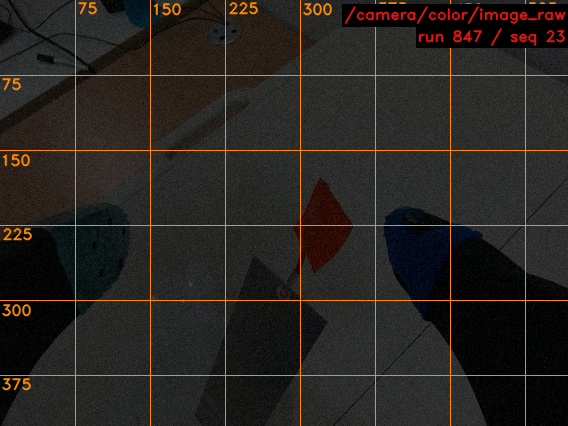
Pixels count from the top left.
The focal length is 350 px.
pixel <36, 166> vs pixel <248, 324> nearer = pixel <248, 324>
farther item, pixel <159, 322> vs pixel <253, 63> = pixel <253, 63>
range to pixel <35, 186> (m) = 0.62
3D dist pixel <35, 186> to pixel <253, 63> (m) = 0.47
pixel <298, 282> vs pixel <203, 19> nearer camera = pixel <298, 282>
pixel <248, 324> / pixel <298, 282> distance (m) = 0.11
